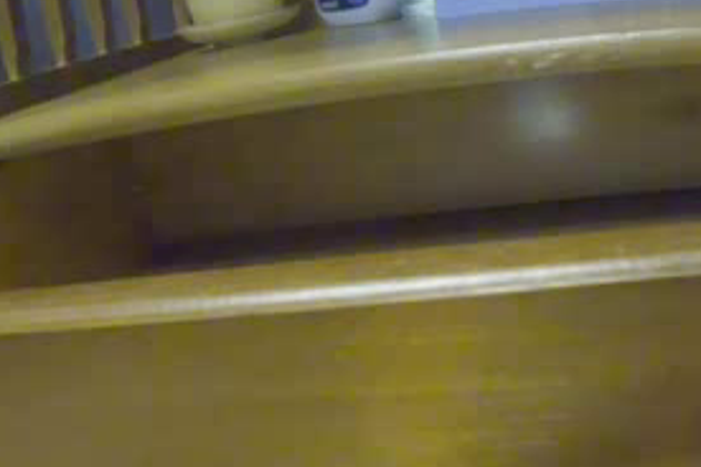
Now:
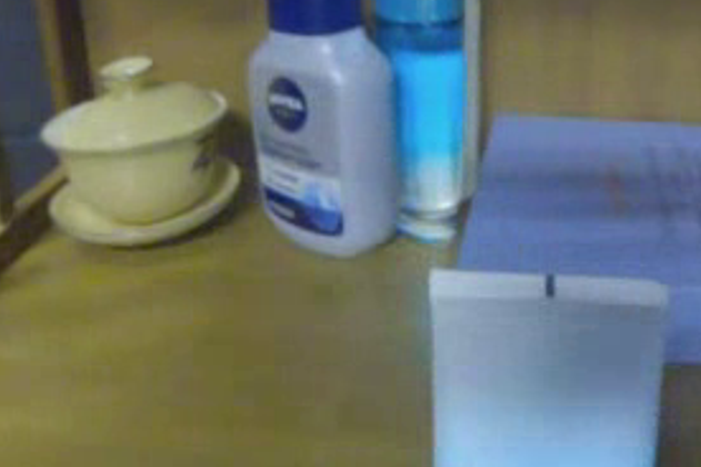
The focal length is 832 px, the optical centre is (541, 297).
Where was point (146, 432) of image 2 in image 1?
[245, 57]
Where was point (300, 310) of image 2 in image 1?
[343, 31]
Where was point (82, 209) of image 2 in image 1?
[199, 25]
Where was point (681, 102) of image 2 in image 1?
out of view
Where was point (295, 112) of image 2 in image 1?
out of view
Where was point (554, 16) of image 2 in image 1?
out of view
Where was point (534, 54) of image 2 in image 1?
out of view
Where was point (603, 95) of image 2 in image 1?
out of view
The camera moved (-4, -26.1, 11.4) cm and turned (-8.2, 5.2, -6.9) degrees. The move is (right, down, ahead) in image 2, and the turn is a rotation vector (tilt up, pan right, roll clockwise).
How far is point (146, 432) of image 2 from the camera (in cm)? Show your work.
Match in image 1: (245, 57)
Lens distortion: too large to triangulate
Depth by eye ≈ 23.5 cm
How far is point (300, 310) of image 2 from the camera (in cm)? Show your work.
Match in image 1: (343, 31)
Lens distortion: too large to triangulate
Depth by eye ≈ 29.7 cm
